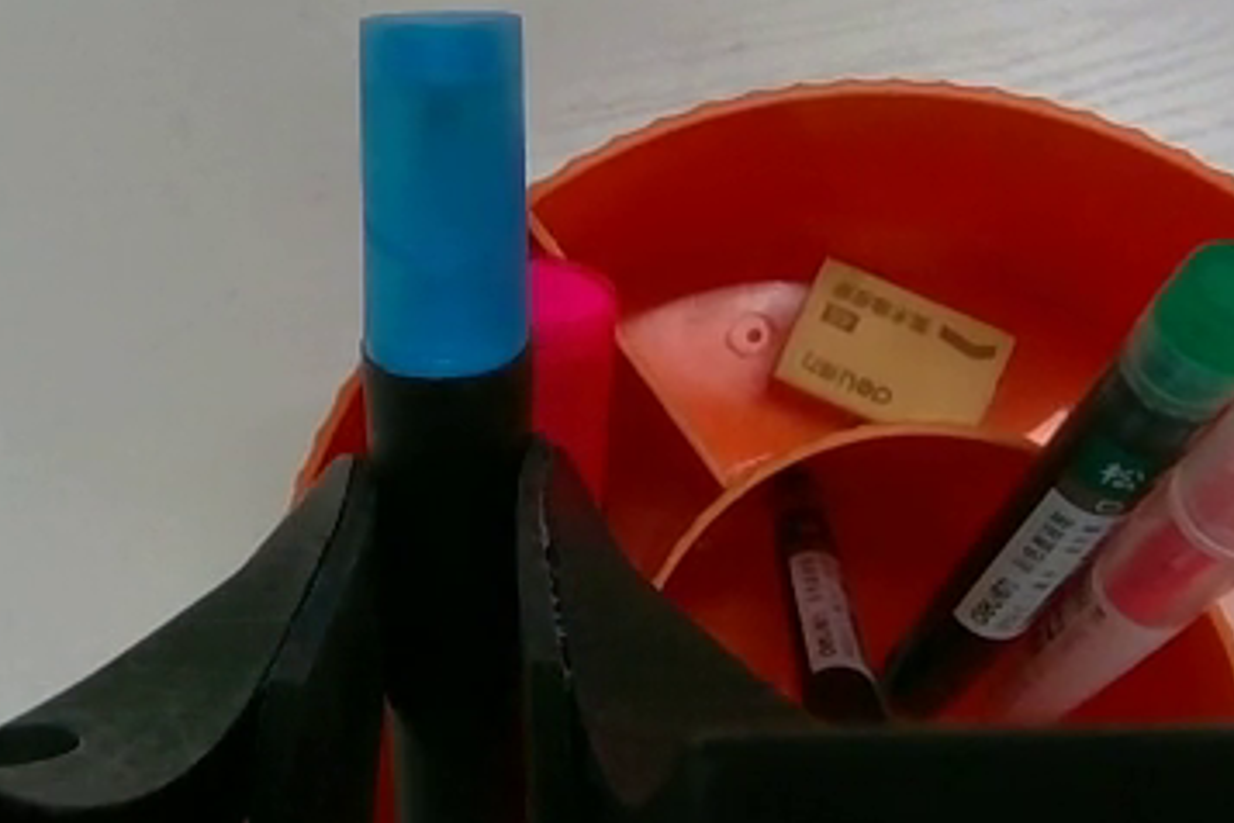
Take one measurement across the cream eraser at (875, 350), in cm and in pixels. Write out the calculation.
True size ~ 3.2 cm
Edges: (801, 319), (992, 400)
Apparent size = sqrt((992 - 801)**2 + (400 - 319)**2) = 207 px
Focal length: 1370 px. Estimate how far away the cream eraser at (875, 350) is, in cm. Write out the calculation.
Distance from the camera = focal length * true size / apparent size = 1370 * 3.2 / 207 = 21.2 cm
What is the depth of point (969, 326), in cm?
21.4
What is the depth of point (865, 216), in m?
0.201
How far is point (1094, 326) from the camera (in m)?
0.198
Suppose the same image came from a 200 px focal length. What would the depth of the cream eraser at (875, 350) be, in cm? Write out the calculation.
Distance from the camera = focal length * true size / apparent size = 200 * 3.2 / 207 = 3.1 cm
